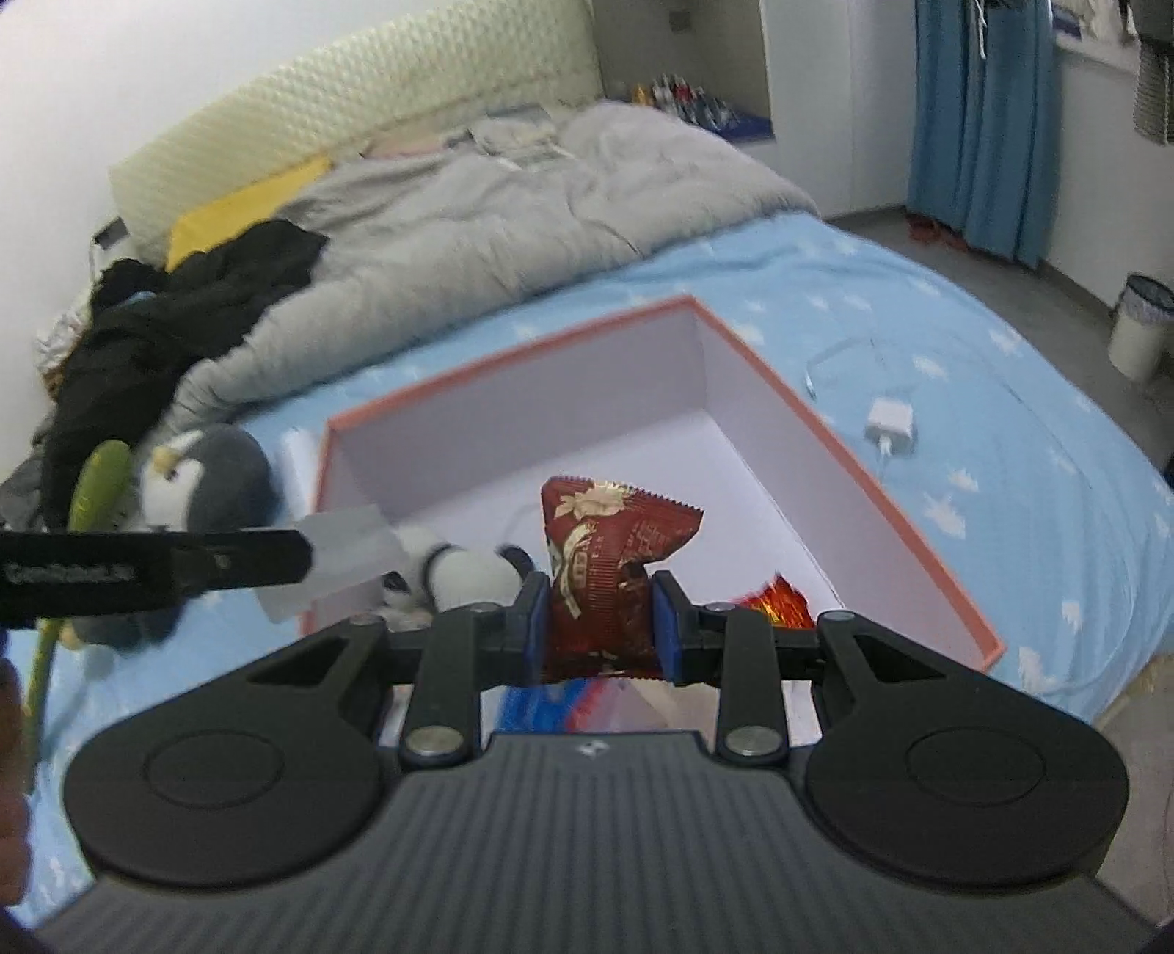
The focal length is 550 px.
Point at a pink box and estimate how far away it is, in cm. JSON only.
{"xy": [658, 398], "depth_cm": 46.3}
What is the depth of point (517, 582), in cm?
35.3
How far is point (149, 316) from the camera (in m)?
0.58
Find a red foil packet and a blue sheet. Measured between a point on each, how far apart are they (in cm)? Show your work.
Red foil packet: at (605, 528), depth ~ 13.9 cm
Blue sheet: at (1029, 492), depth ~ 34.4 cm
Gap in the image plane ~ 35.5 cm
Depth gap = 34.4 - 13.9 = 20.5 cm
Total distance = sqrt(gap in the image plane**2 + depth gap**2) = sqrt(35.5**2 + 20.5**2) = 41.0 cm
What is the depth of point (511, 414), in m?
0.44
